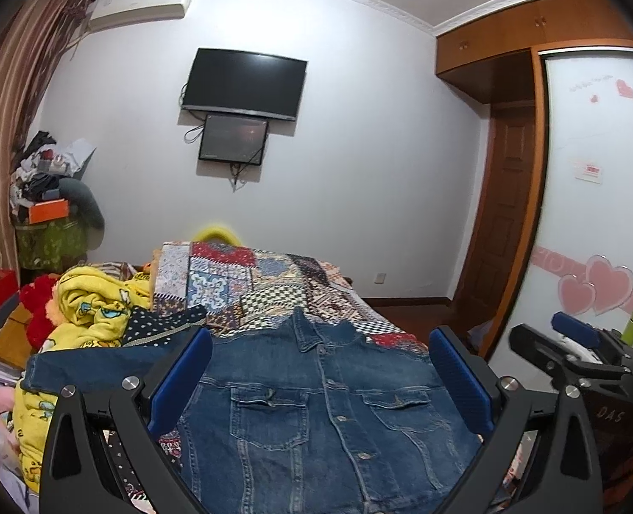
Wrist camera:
Find a patchwork bedspread. Give the pixel, then the depth in feet. <252, 278>, 3 feet
